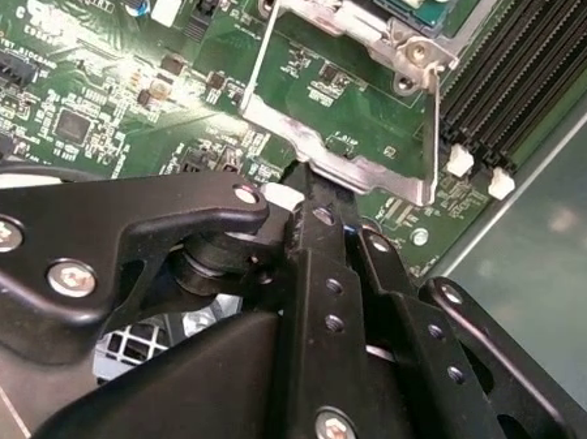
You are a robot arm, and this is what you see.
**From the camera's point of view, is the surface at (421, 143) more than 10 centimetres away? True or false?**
True.

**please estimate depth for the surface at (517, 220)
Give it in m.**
0.206 metres.

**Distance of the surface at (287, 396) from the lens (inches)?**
2.6 inches.

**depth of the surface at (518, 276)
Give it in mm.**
193 millimetres.

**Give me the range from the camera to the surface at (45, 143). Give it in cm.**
19.4 centimetres.

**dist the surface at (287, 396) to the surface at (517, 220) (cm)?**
16.7 centimetres.

